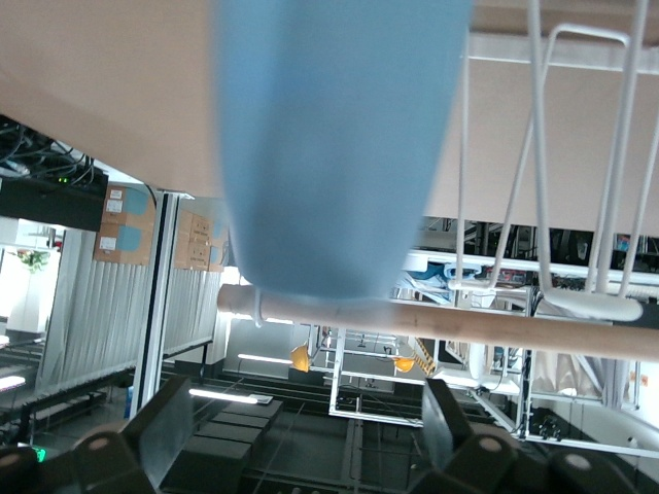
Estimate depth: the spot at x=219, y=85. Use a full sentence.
The distance between the camera and the spot at x=219, y=85 comes out to 0.134 m.
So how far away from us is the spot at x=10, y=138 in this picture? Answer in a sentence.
From the viewpoint of this photo, the spot at x=10, y=138 is 0.529 m away.
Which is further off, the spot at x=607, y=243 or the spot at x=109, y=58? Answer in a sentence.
Between the spot at x=607, y=243 and the spot at x=109, y=58, the object deeper in the scene is the spot at x=109, y=58.
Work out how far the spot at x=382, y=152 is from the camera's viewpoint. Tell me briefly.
The scene depth at the spot at x=382, y=152 is 0.132 m.
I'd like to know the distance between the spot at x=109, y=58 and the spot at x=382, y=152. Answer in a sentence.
From the spot at x=109, y=58 to the spot at x=382, y=152 it is 0.298 m.
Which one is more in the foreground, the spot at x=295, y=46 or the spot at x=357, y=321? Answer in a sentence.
Of the spot at x=295, y=46 and the spot at x=357, y=321, the shallower in depth is the spot at x=295, y=46.
